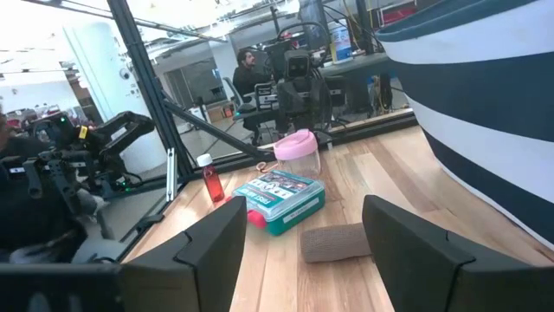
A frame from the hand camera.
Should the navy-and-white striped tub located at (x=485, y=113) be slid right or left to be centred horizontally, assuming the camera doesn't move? Left.
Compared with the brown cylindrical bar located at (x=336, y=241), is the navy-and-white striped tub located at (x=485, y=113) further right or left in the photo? Right.
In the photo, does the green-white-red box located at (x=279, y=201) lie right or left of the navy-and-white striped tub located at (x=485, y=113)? Left.
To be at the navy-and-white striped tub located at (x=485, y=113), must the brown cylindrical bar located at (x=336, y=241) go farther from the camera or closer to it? Closer.
